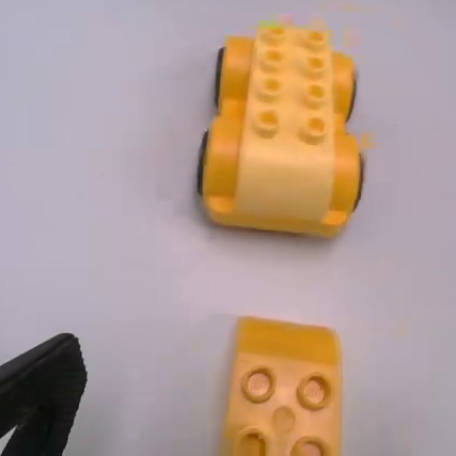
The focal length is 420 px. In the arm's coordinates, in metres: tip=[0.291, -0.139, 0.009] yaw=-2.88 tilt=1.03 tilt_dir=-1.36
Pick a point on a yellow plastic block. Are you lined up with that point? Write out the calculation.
Yellow plastic block: at (286, 380)
Where the gripper would land if lowered vertically: (278, 377)
Error right in the picture: about 0.002 m
Error up in the picture: about -0.001 m
Picture right, in the arm's axes = (cos(yaw), sin(yaw)) = (cos(-2.88), sin(-2.88)) = (-0.966, -0.259)
Picture up, in the arm's axes = (-sin(yaw), cos(yaw)) = (0.259, -0.966)
Move = error right * picture right + error up * picture up = 0.002 * (-0.966, -0.259) + (-0.001) * (0.259, -0.966) = (-0.002, 0.000) m
Target = tip + move = (0.291, -0.139) + (-0.002, 0.000) = (0.289, -0.139) m
Distance to move = sqrt((-0.002)^2 + 0.000^2) = 0.002 m
Lined up (within 0.02 m)? 0.002 < 0.02, so yes
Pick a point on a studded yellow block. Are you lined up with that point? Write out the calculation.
Studded yellow block: at (281, 164)
Where the gripper would land if lowered vertically: (278, 377)
Error right in the picture: about 0.000 m
Error up in the picture: about 0.064 m
Picture right, in the arm's axes = (cos(yaw), sin(yaw)) = (cos(-2.88), sin(-2.88)) = (-0.966, -0.259)
Picture up, in the arm's axes = (-sin(yaw), cos(yaw)) = (0.259, -0.966)
Move = error right * picture right + error up * picture up = 0.000 * (-0.966, -0.259) + 0.064 * (0.259, -0.966) = (0.017, -0.062) m
Target = tip + move = (0.291, -0.139) + (0.017, -0.062) = (0.308, -0.201) m
Distance to move = sqrt(0.017^2 + (-0.062)^2) = 0.064 m
Lined up (within 0.02 m)? 0.064 >= 0.02, so no
